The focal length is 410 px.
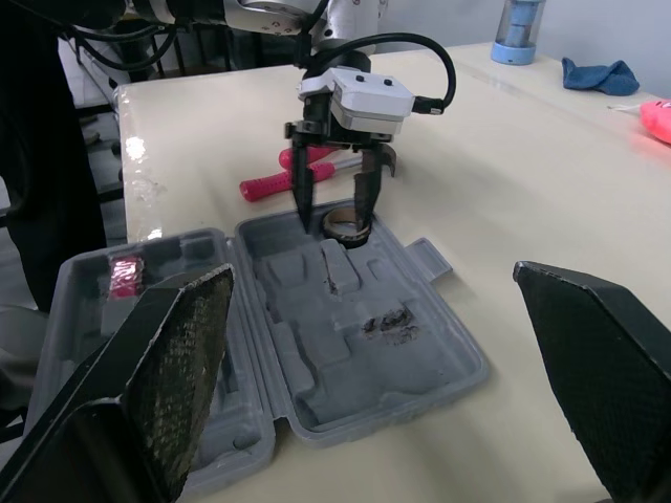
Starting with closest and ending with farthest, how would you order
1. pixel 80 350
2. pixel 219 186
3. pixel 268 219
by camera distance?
1. pixel 80 350
2. pixel 268 219
3. pixel 219 186

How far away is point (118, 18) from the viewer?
327mm

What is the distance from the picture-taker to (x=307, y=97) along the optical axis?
0.310 metres

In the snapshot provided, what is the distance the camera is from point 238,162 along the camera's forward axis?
18.97 inches

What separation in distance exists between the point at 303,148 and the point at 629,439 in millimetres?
286

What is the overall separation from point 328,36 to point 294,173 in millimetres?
104

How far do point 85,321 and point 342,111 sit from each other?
226 millimetres

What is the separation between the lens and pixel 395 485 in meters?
0.211

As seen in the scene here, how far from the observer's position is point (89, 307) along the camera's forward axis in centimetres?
29.2

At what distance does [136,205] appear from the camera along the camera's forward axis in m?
0.415

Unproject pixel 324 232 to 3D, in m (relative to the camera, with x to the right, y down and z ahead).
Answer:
(-0.008, -0.018, 0.342)

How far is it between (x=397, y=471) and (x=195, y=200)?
318 mm

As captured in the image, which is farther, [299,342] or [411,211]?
[411,211]

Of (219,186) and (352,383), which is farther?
(219,186)

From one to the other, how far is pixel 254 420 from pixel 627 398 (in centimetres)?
19.9

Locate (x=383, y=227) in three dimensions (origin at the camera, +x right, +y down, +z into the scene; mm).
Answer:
(41, -22, 347)

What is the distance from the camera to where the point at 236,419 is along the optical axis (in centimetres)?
22.8

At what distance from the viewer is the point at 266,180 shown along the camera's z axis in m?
0.398

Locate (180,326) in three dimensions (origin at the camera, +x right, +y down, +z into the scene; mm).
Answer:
(-26, 12, 69)

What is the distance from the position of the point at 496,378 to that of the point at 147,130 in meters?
0.526

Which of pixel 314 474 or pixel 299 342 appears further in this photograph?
pixel 299 342

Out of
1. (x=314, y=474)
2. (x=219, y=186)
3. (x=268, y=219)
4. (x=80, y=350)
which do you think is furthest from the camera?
(x=219, y=186)

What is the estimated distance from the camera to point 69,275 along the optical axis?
297 mm
